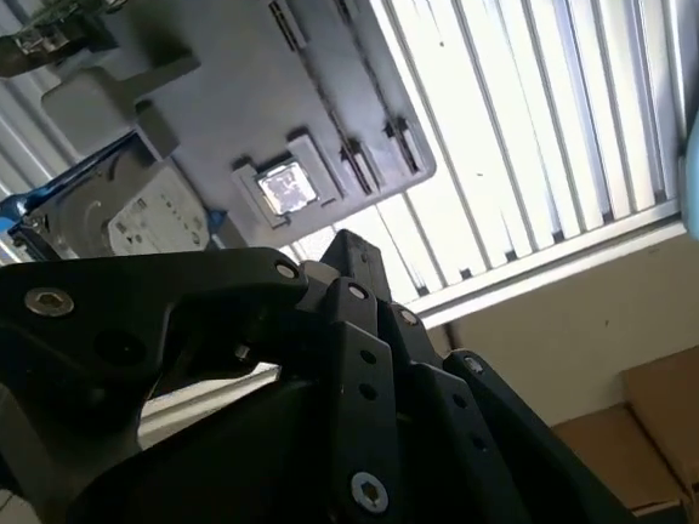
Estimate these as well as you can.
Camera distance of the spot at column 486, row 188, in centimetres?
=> 37.5
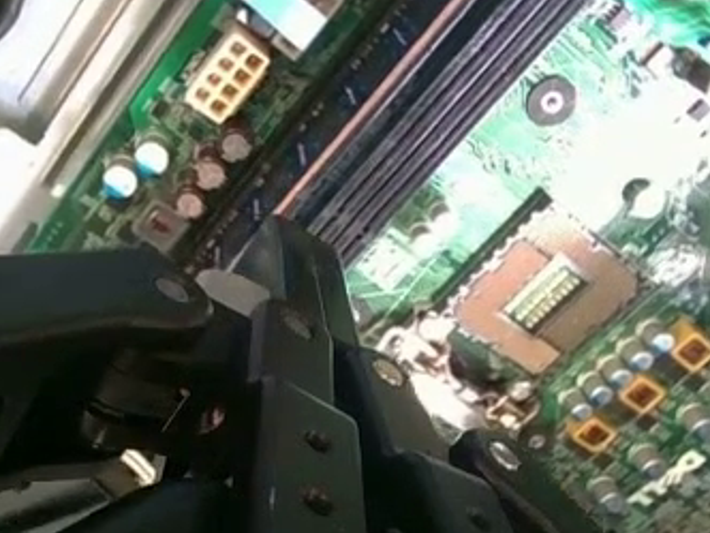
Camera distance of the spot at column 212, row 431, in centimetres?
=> 10.1
